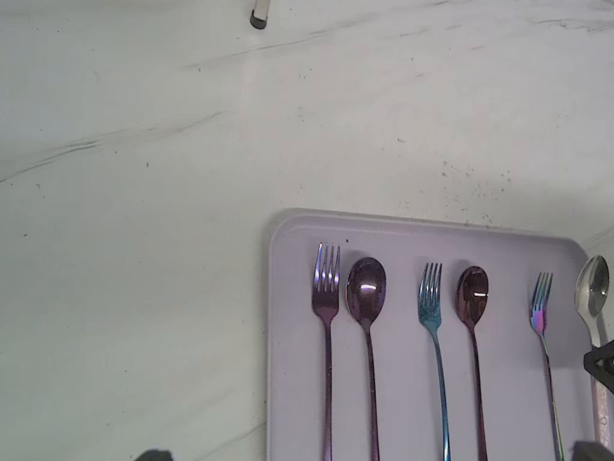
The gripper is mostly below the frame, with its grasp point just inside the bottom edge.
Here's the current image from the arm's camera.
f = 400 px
Do I correct left or right to get aligned with the blue fork @ 430,281? right
Which way, and how far, should the hand shift sideways to be centered on the unpaired fork @ 539,303 (millimetres)? Roughly is fine. Just the number. Positive means right. 208
If the gripper were to line up with the tray @ 403,243, would it shift left or right? right
How far is the tray @ 403,243 from where the picture was taken (millimetres)? Roughly is fine. Just the number. 400
Going 200 mm along the direction the fingers point: short of the unpaired fork @ 539,303 still? Reply YES or NO. YES
How far ahead, along the approach direction, is the blue fork @ 430,281 from the gripper fingers (millimetres)? Roughly is fine. Just the number. 272
